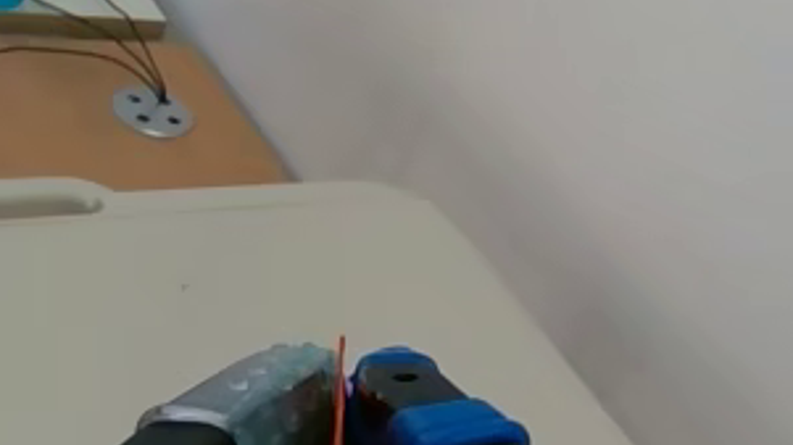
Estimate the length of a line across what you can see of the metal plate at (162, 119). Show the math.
Real size: about 7.0 cm
Edge pixels: (115, 103), (190, 125)
Size in the image = sqrt((190 - 115)^2 + (125 - 103)^2) = 78 px
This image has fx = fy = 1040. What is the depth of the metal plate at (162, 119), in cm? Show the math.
Distance = focal length * real size / size in the image = 1040 * 7.0 / 78 = 93.3 cm
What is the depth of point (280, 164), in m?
0.990
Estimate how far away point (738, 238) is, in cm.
65.8
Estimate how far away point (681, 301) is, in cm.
69.8
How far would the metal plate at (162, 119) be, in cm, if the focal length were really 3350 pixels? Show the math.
Distance = focal length * real size / size in the image = 3350 * 7.0 / 78 = 300.6 cm
